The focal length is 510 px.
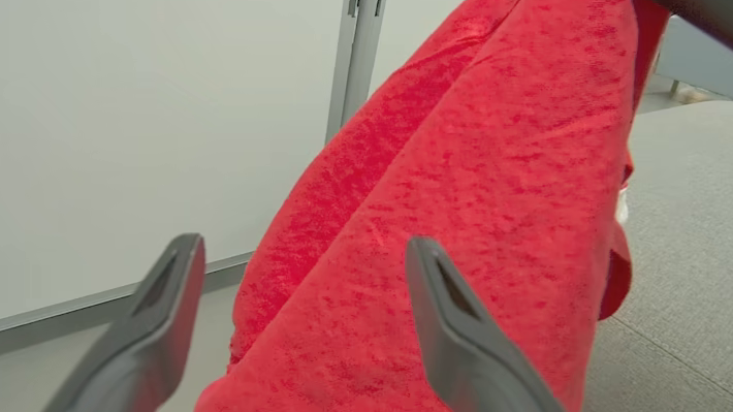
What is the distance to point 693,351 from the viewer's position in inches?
16.42

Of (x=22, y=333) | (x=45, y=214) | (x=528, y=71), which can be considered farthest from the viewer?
(x=22, y=333)

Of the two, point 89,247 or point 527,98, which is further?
point 89,247

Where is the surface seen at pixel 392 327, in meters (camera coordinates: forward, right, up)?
(0.151, 0.008, -0.036)

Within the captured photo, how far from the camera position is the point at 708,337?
0.423m

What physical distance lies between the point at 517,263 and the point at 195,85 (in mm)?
587

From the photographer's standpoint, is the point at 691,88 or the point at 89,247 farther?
the point at 691,88

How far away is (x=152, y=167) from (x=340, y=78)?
32.9 centimetres

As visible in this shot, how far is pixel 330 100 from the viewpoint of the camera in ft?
2.658

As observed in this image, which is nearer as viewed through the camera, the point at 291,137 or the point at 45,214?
the point at 45,214

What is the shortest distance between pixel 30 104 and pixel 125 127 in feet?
0.371

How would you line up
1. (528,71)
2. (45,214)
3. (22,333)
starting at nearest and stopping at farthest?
(528,71)
(45,214)
(22,333)

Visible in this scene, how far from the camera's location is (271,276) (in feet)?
0.657

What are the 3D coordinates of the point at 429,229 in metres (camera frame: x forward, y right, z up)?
(0.153, 0.018, -0.007)

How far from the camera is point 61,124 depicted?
1.798 feet

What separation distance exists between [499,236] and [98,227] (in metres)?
0.628

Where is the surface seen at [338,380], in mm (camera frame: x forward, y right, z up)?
(155, -9, -54)

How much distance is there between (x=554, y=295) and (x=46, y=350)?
749 millimetres

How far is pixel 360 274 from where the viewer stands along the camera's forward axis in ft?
0.504

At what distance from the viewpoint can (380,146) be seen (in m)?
0.176

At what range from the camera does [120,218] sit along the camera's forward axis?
65.2 cm

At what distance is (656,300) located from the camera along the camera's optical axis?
1.481 ft

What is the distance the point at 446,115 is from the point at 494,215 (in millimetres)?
32
